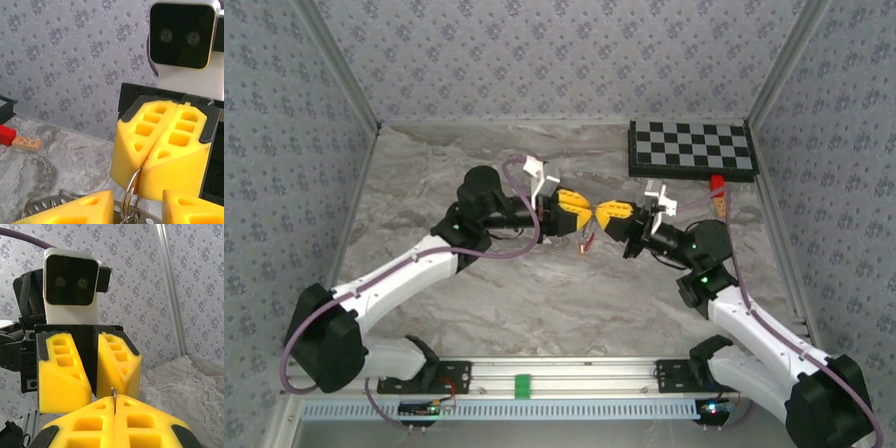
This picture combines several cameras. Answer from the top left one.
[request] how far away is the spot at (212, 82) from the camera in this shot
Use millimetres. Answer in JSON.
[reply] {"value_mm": 158}
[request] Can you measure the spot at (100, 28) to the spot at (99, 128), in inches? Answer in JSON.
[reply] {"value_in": 11.9}
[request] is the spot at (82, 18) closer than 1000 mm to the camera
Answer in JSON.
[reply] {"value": true}
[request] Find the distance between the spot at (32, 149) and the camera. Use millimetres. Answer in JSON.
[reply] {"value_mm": 568}
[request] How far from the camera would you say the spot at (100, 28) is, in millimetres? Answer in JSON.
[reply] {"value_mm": 627}
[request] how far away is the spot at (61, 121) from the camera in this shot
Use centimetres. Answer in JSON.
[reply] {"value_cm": 76.7}
